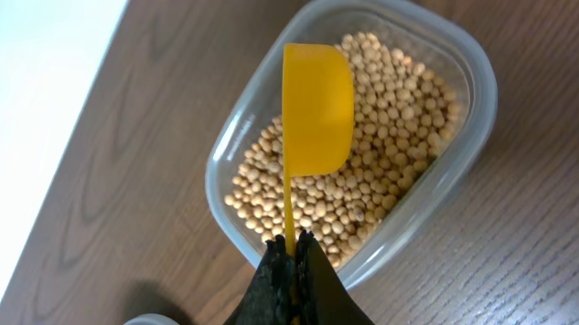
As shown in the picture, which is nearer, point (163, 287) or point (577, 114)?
point (577, 114)

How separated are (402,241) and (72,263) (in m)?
0.45

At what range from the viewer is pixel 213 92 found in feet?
0.96

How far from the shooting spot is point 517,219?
176 millimetres

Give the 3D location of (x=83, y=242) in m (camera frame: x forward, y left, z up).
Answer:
(0.387, 0.273, -0.106)

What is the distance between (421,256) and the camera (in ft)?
0.65

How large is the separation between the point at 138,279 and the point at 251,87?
278 millimetres

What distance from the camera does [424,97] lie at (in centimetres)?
17.0

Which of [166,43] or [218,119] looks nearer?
[218,119]

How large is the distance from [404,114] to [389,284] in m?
0.12

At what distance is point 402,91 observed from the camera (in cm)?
17.1

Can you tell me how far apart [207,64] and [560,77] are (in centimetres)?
27.5

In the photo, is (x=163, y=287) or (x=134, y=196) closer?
(x=163, y=287)

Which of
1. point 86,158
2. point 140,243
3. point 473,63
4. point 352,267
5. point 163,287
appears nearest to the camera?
point 473,63

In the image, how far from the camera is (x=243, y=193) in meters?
0.20

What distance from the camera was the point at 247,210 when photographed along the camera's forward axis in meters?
0.19

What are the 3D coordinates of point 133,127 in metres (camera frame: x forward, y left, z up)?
(0.350, 0.186, 0.042)

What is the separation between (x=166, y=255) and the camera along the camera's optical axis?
312 millimetres

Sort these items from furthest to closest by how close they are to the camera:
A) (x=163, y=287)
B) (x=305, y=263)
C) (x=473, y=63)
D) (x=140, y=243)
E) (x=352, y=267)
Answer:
(x=140, y=243) > (x=163, y=287) > (x=352, y=267) > (x=473, y=63) > (x=305, y=263)

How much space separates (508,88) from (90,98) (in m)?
0.46

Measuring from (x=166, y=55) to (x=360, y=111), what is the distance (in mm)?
250

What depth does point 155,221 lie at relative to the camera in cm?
32.3

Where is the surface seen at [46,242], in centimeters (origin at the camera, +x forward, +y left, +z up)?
(43.4, 36.2, -11.9)
